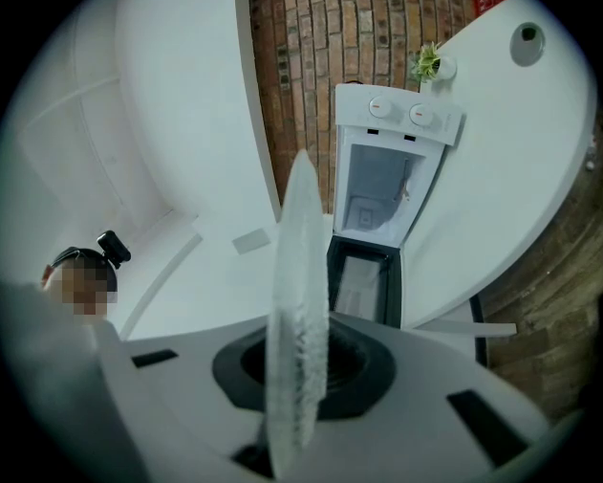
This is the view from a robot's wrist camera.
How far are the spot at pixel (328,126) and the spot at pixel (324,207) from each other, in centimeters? 44.6 centimeters
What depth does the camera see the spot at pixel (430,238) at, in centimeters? 26.6 centimeters
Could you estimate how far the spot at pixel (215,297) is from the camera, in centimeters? 74.6 centimeters
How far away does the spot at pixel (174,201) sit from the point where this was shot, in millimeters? 1251 millimeters
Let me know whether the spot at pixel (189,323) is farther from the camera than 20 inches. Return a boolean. true
